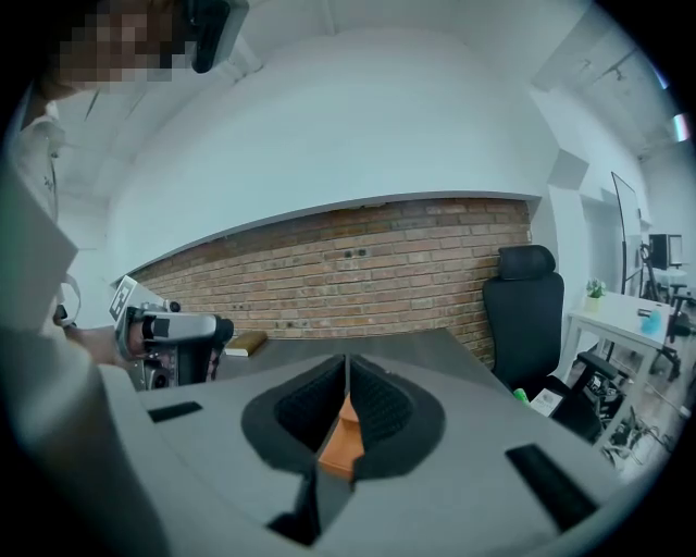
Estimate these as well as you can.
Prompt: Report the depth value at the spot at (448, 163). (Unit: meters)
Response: Estimated at 0.579 meters.

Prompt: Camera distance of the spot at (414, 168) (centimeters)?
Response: The depth is 60.2 centimeters.

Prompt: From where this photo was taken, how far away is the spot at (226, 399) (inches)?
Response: About 16.0 inches from the camera.

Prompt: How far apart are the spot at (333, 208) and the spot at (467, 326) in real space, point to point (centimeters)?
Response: It comes to 92.2 centimeters.

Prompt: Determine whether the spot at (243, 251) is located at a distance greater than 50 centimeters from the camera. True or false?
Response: True.

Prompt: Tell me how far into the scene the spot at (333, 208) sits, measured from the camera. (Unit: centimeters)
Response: 71.1 centimeters, roughly.

